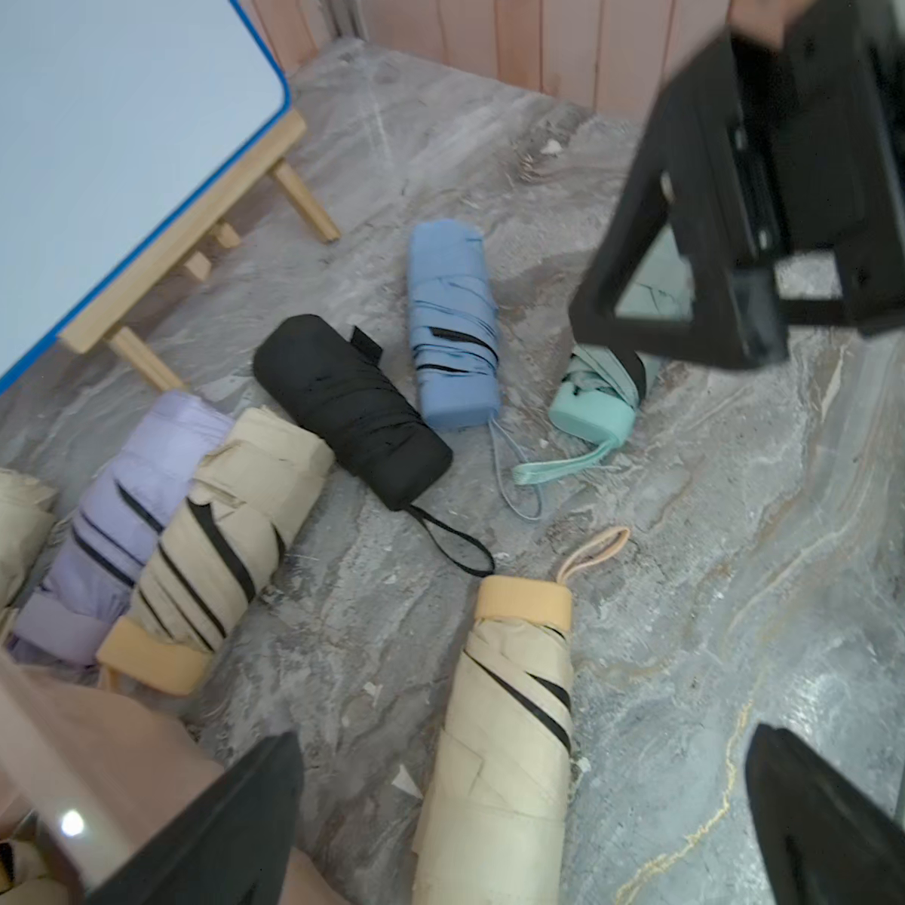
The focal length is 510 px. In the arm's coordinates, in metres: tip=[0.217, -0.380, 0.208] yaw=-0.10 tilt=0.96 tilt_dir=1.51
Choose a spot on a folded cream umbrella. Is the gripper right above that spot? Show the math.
Folded cream umbrella: pixel (510, 666)
Going straight down, the gripper lands at: (545, 752)
Gap right in the picture ≈ -0.017 m
Gap up in the picture ≈ 0.035 m
Picture right, in the arm's axes = (cos(yaw), sin(yaw)) = (cos(-0.10), sin(-0.10)) = (0.995, -0.100)
Picture up, in the arm's axes = (-sin(yaw), cos(yaw)) = (0.100, 0.995)
Move = gap right × picture right + gap up × picture up = -0.017 × (0.995, -0.100) + 0.035 × (0.100, 0.995) = (-0.013, 0.037) m
Goal = tip + move = (0.217, -0.380) + (-0.013, 0.037) = (0.204, -0.343) m
Length of the move = √((-0.013)² + 0.037²) = 0.039 m
Lined up (within 0.02 m)? 0.039 ≥ 0.02, so no
